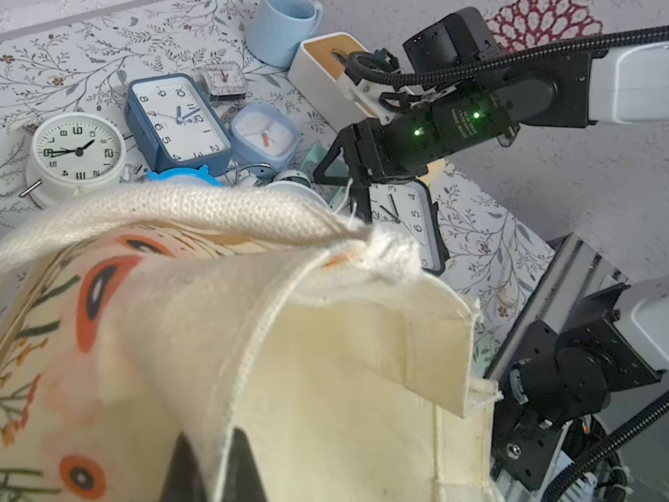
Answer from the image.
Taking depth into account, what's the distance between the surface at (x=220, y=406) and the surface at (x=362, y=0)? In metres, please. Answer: 0.855
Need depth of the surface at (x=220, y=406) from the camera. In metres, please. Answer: 0.084
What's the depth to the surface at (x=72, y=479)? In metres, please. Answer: 0.100
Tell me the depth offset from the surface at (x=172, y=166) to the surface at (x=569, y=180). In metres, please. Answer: 0.285
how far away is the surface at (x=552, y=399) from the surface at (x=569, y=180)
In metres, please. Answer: 0.358
